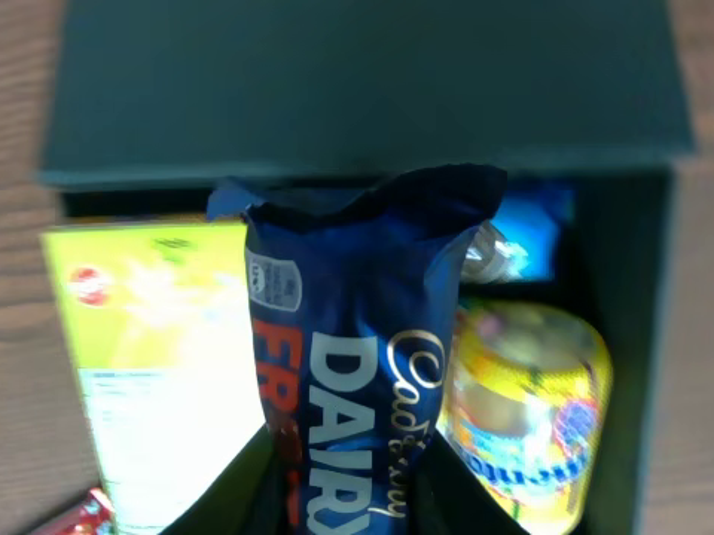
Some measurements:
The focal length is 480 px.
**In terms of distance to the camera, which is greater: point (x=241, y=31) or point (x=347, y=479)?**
Point (x=241, y=31).

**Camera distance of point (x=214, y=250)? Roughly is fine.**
0.14 m.

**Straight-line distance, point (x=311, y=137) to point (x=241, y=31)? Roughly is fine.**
0.04 m.

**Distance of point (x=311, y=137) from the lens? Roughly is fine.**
0.14 m.

